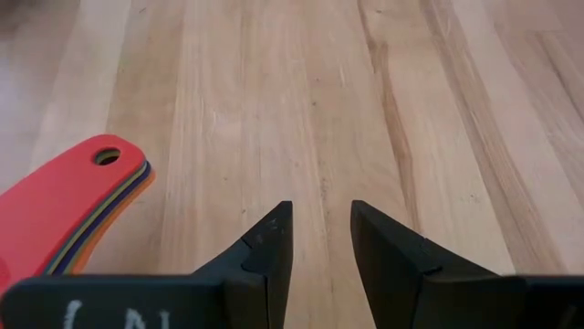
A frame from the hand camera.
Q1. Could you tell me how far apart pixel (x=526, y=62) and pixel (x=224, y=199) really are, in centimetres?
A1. about 22 centimetres

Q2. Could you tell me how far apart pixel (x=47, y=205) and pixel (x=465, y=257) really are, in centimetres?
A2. about 19 centimetres

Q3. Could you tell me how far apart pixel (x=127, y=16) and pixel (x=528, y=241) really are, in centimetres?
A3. about 32 centimetres

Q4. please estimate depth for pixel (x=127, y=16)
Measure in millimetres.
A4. about 244 millimetres

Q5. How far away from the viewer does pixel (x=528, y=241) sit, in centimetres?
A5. about 16 centimetres

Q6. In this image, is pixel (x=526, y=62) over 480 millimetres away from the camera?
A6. no

